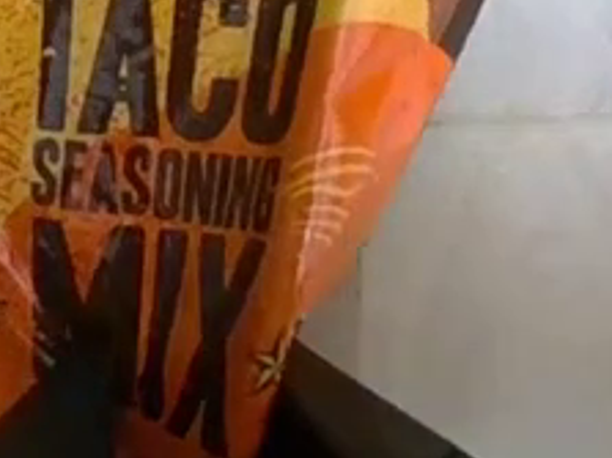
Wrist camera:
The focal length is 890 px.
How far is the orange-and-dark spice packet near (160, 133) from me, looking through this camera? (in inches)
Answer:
3.4 in from the camera.
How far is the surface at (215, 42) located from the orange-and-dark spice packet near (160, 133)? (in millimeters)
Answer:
Close to 10 mm.
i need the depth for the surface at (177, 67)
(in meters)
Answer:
Estimated at 0.087 m.
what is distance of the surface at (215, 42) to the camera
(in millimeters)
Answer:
Close to 87 mm.
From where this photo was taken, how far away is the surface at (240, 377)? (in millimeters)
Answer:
I'd say 90 mm.
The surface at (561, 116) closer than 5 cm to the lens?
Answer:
No
